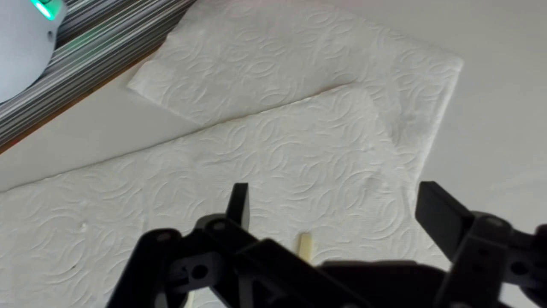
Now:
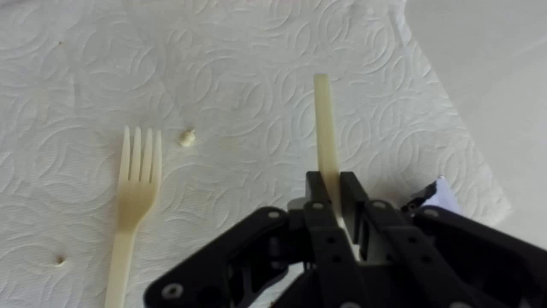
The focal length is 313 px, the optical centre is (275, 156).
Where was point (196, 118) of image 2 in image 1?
hidden
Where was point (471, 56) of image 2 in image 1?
hidden
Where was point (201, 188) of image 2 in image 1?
out of view
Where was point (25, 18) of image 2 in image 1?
[121, 169]
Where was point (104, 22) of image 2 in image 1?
[174, 177]
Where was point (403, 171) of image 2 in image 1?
out of view
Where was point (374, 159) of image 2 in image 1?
out of view
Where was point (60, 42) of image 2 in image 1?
[140, 189]
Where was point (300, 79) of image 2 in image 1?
[316, 238]
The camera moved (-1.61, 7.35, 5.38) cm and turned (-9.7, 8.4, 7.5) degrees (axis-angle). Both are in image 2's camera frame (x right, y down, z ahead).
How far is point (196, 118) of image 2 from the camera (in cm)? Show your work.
Match in image 1: hidden, so can't triangulate
Depth ~ 20.4 cm
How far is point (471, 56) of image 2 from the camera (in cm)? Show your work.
Match in image 1: hidden, so can't triangulate
Depth ~ 23.6 cm
